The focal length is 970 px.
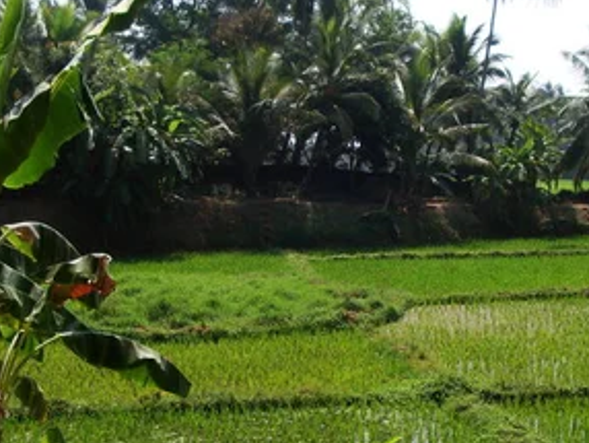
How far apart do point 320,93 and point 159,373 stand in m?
15.6

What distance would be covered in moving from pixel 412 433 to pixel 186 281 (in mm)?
5987

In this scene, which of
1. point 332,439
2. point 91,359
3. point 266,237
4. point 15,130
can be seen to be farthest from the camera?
point 266,237

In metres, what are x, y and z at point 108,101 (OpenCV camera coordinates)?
(-3.08, -1.96, 16.57)

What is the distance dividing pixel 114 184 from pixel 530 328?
25.5ft

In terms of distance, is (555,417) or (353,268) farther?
(353,268)

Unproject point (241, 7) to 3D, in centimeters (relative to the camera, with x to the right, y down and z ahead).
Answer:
(-147, -606, 2839)

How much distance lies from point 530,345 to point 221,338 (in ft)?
10.7

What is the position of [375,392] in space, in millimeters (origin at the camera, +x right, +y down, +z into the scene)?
(685, 1440, 8104)

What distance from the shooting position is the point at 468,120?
22.6 m

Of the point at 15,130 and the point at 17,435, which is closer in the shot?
the point at 15,130

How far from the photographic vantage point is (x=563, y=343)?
10.1 meters

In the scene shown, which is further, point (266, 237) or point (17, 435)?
point (266, 237)

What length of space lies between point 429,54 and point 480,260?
5.62 meters

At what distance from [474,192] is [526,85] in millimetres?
6654

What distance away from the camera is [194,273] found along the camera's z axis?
47.4 ft

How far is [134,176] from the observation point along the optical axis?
53.3 feet

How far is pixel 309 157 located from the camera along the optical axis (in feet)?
67.2

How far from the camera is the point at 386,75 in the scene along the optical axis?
19.0 metres

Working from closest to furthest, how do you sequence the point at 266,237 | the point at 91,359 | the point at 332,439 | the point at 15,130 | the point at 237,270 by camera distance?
the point at 15,130
the point at 91,359
the point at 332,439
the point at 237,270
the point at 266,237

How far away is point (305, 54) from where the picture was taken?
20688mm

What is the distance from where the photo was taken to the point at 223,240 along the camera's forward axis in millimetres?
17725

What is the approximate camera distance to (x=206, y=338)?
34.1 ft
